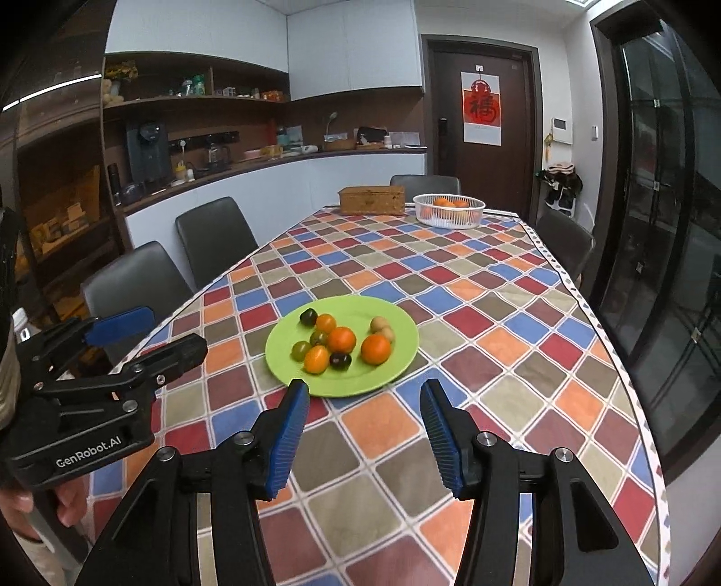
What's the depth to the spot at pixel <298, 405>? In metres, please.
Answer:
Maybe 0.107 metres.
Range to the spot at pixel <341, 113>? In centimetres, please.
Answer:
Roughly 184.7 centimetres from the viewpoint.
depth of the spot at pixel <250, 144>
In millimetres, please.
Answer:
1754 millimetres.
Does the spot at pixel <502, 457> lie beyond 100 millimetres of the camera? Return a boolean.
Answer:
false
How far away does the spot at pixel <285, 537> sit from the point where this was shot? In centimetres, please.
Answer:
17.9 centimetres, roughly.
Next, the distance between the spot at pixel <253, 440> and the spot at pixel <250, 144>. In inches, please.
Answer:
Around 90.7 inches.
